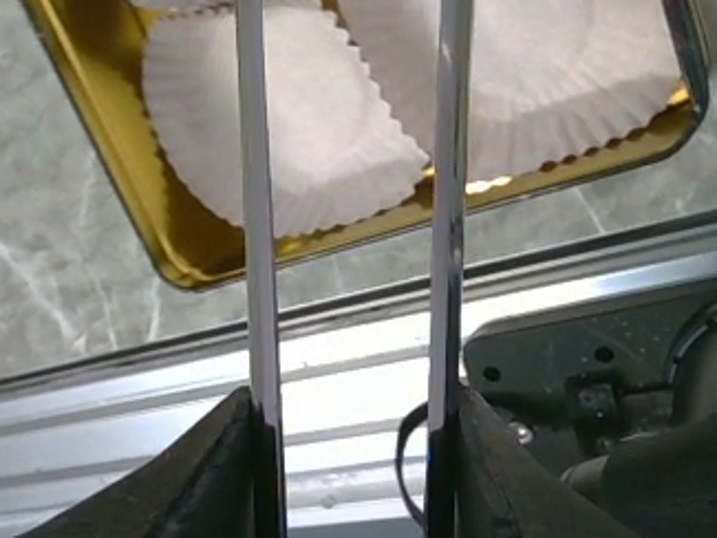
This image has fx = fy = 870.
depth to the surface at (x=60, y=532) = 9 cm
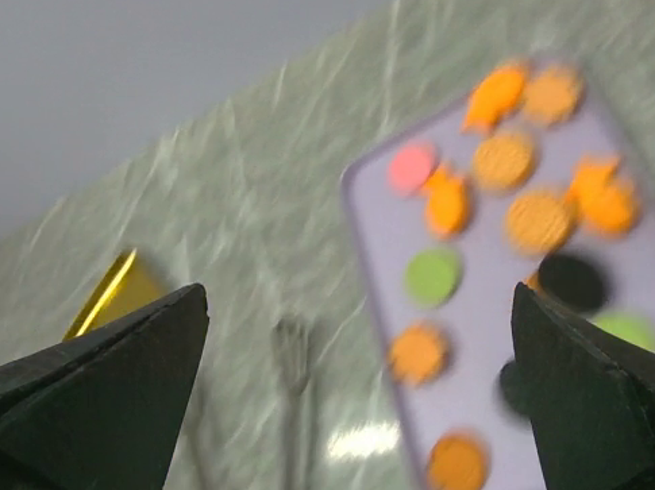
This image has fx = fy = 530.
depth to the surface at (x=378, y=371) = 42 cm
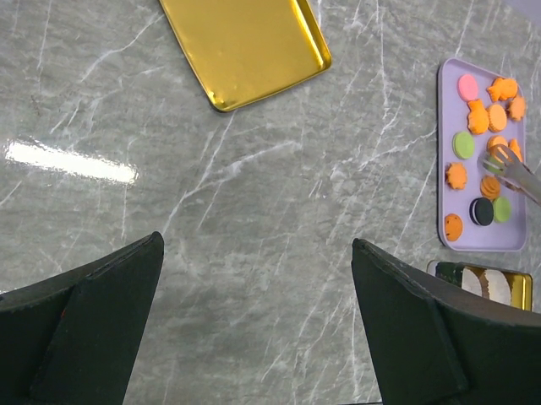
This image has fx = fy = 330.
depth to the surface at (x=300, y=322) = 39 cm
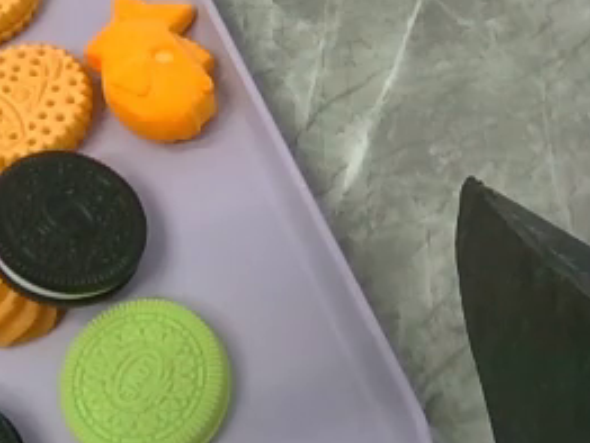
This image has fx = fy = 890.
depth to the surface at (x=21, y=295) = 24 cm
